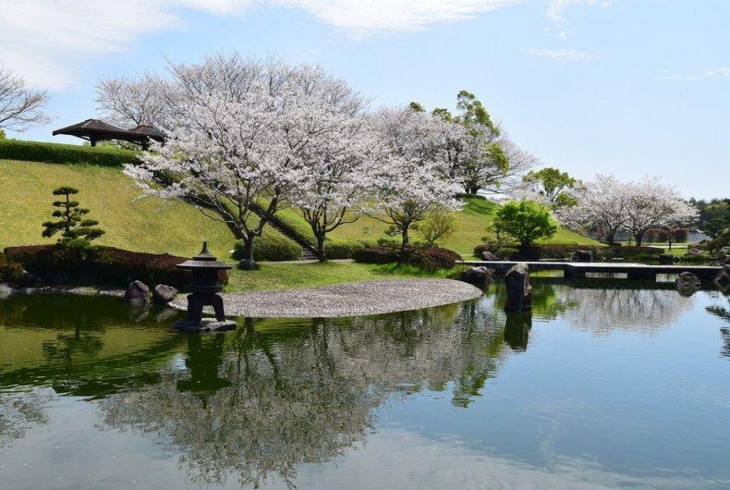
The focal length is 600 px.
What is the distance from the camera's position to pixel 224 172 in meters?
31.3

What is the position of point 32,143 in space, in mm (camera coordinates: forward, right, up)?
(44625, -24903, 7585)

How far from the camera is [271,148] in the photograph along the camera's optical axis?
3219 centimetres

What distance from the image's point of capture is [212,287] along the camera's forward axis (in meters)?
18.1

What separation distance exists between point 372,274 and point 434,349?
60.7ft

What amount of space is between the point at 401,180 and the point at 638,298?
16.8 metres

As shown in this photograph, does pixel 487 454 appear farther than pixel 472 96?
No

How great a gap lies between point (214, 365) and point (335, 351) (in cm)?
321

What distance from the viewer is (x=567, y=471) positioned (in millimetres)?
8273

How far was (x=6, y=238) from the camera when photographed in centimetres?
3222

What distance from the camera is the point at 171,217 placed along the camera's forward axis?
4119 cm

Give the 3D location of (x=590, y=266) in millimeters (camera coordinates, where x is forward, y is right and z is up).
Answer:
(42656, 16123, -1556)

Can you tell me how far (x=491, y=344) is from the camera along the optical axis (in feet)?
56.9

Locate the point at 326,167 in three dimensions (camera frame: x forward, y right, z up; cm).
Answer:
(3712, -239, 481)

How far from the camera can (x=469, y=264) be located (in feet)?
140

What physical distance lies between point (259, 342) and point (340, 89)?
61530mm

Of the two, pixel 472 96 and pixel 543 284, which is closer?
pixel 543 284

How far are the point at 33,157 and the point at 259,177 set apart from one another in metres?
23.9

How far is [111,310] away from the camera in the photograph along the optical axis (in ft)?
70.9

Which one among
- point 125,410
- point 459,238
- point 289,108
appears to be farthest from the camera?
point 459,238

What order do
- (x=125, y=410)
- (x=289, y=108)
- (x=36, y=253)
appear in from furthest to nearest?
(x=289, y=108) → (x=36, y=253) → (x=125, y=410)

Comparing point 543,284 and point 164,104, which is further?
point 164,104

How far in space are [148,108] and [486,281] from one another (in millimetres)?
57630
